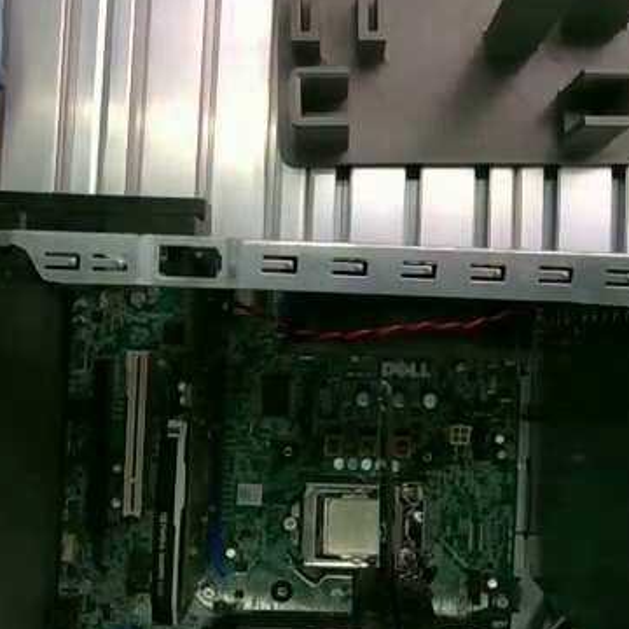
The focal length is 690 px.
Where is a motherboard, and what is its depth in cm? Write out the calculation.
Location: (315, 421)
Endpoints: (63, 498), (513, 519)
Apparent size = √((513 − 63)² + (519 − 498)²) = 450 px
Physical size ≈ 24.2 cm
Depth = focal length × physical size ÷ apparent size = 690 × 24.2 ÷ 450 = 37.1 cm
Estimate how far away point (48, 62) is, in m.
0.389
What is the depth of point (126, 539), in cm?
36.7
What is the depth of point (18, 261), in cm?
22.1
